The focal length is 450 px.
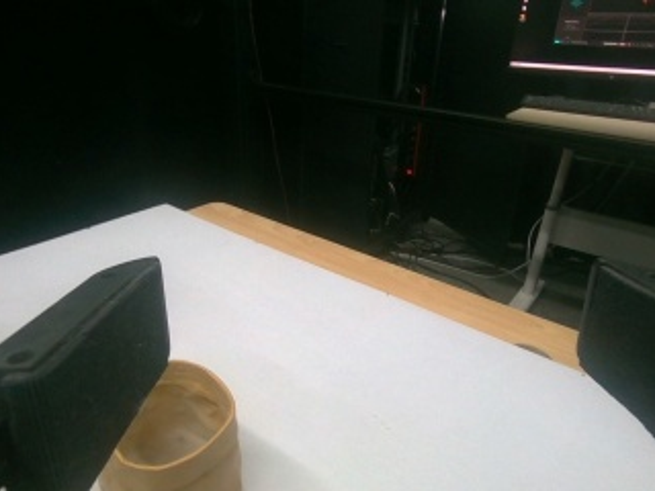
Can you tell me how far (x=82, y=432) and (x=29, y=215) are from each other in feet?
4.432

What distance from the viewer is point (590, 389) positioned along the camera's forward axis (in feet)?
1.213

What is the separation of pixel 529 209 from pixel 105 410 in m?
1.889

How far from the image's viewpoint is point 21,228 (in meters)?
1.168

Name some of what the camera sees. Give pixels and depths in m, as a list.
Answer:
- keyboard [596, 109]: 1.262 m
- monitor [631, 31]: 1.297 m
- cup [181, 430]: 0.293 m

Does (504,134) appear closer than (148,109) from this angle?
Yes

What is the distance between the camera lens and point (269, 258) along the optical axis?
1.808ft

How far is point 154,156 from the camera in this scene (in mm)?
1416

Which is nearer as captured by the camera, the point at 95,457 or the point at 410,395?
the point at 95,457

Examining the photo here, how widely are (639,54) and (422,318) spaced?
1342mm

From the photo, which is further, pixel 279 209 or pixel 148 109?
pixel 279 209

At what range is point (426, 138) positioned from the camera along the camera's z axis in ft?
6.935

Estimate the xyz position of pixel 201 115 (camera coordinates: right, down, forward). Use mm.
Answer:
(-428, -442, 1506)

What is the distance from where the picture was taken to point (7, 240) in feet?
3.771

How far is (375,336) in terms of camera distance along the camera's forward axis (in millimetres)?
422

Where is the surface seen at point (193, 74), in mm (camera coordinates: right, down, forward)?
(-438, -557, 1443)

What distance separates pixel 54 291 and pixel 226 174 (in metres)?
1.222

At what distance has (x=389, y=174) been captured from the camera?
2017mm
